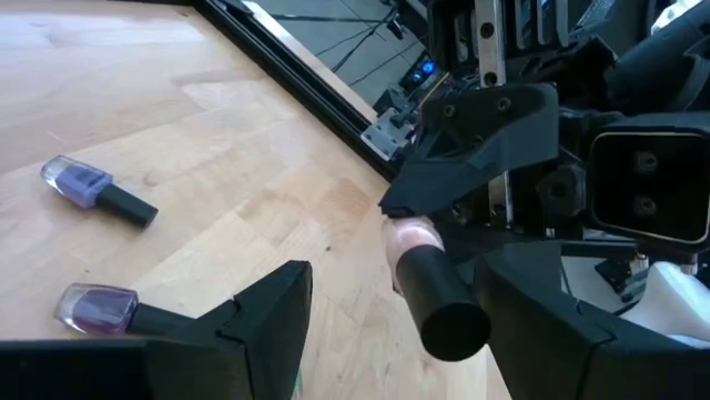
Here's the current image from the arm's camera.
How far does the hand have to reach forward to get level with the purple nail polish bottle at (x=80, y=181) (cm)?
10.5 cm
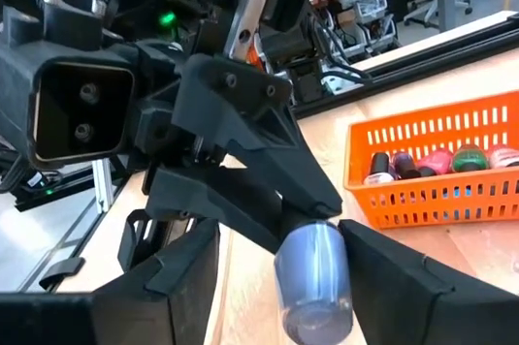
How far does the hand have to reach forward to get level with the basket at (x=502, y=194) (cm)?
10.1 cm
